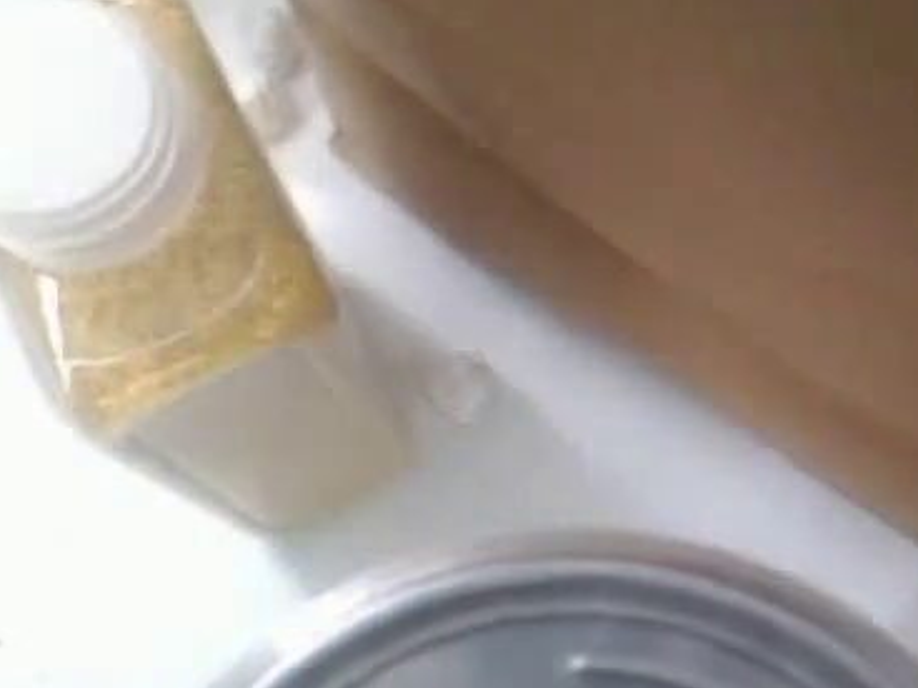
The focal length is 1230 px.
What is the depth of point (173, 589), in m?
0.35
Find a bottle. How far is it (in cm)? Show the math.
Position in the image: (188, 336)
Endpoints: (22, 334), (283, 197)
Size in the image = √((283 − 22)² + (334 − 197)²) = 295 px
True size ≈ 5.3 cm
Distance = focal length × true size / size in the image = 1230 × 5.3 / 295 = 22.1 cm
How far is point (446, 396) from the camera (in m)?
0.36
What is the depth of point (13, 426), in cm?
35.9
